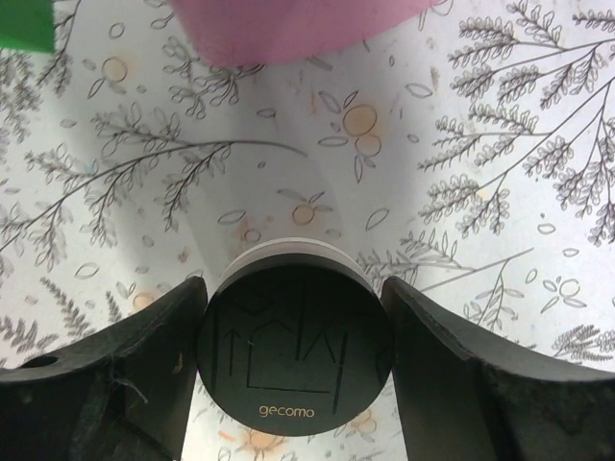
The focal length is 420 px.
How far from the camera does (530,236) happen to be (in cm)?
17.1

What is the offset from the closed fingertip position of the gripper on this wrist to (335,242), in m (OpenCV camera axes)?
(0.016, -0.015, 0.021)

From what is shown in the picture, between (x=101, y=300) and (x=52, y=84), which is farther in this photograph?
(x=101, y=300)

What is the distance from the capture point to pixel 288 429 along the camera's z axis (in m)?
0.135

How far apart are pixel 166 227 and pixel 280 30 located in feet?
0.286

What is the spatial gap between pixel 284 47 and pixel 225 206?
0.064m

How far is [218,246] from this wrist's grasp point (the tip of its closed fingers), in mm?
41

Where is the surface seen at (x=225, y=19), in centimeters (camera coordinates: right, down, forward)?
(-3.0, -7.6, 14.8)

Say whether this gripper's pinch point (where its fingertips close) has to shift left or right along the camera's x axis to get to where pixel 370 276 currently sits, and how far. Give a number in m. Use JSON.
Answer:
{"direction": "right", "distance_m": 0.031}

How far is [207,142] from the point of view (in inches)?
6.30

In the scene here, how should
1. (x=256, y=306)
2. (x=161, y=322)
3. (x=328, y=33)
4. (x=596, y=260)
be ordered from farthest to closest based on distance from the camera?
(x=596, y=260) → (x=328, y=33) → (x=256, y=306) → (x=161, y=322)

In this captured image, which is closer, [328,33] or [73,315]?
[328,33]

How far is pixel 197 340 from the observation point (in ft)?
0.412

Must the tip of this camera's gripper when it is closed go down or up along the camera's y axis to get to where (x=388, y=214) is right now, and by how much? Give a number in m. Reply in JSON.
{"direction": "up", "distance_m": 0.026}

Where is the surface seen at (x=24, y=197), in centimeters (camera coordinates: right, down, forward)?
(-11.5, -1.3, 16.4)

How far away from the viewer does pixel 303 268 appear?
0.121 m

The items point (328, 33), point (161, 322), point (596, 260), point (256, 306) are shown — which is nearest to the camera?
point (161, 322)

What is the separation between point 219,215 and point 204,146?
28 millimetres

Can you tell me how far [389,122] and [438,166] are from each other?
2.6cm

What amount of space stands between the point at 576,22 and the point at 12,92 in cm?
21.0

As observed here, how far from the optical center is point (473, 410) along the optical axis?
2.86 inches

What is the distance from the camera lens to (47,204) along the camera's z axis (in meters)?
0.165

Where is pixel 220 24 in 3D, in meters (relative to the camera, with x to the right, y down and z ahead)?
(-0.031, -0.074, 0.149)

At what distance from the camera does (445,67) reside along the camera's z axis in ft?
0.508

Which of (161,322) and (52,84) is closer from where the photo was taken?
(161,322)

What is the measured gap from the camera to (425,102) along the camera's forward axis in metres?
0.158

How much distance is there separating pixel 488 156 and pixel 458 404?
11.2 centimetres
